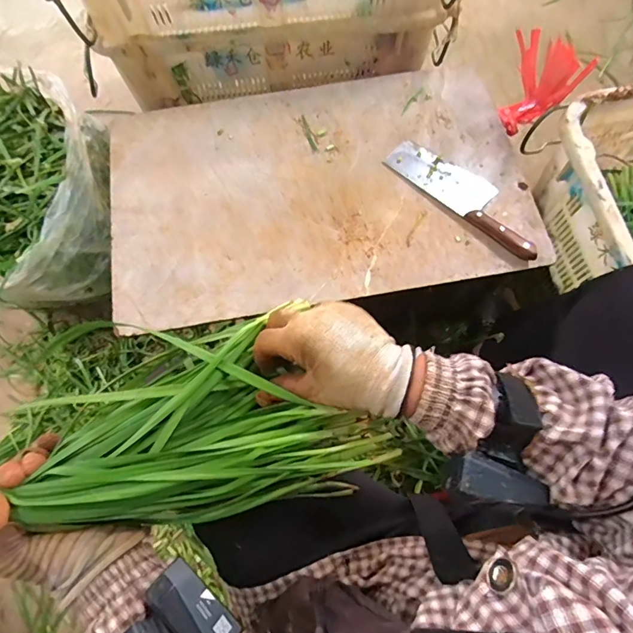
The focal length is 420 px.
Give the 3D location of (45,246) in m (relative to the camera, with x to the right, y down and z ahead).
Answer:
(-0.471, -0.122, 0.725)

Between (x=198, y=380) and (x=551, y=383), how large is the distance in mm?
272

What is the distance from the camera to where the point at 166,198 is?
67.4 centimetres

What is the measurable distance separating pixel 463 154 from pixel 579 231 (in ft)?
0.76

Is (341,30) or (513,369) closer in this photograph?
(513,369)

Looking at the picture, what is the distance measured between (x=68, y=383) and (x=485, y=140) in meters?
0.91

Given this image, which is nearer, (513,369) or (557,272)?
(513,369)

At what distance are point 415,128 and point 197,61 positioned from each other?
41.9cm

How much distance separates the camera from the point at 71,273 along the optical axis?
2.587ft

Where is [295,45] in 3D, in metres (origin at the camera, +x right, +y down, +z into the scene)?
(-0.038, -0.498, 0.764)

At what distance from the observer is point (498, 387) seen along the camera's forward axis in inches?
11.99

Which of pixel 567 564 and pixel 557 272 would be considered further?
pixel 557 272

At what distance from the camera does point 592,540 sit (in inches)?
12.42

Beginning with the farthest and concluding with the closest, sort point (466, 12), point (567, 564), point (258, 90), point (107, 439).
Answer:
point (466, 12) → point (258, 90) → point (107, 439) → point (567, 564)

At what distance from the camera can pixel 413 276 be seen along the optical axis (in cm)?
63.7

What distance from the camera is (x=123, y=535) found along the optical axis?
12.99 inches

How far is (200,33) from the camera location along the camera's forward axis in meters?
0.72

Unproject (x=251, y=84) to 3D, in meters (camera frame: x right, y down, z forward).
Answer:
(-0.130, -0.465, 0.834)

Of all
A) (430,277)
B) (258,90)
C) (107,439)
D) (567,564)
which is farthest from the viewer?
(258,90)

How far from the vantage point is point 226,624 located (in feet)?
0.96

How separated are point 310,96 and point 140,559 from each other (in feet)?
2.37

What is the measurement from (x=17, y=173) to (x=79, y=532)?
0.72 meters

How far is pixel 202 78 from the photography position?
2.638ft
